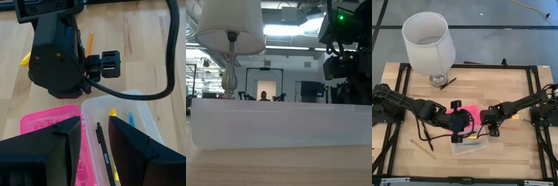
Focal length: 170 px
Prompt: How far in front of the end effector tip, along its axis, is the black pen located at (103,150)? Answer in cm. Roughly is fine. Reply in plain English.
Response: Around 18 cm to go.

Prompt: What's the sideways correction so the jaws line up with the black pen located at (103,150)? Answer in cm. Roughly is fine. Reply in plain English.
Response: I'd say 5 cm to the right.

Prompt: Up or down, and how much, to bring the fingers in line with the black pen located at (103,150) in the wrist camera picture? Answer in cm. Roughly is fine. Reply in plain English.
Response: Move 16 cm down.

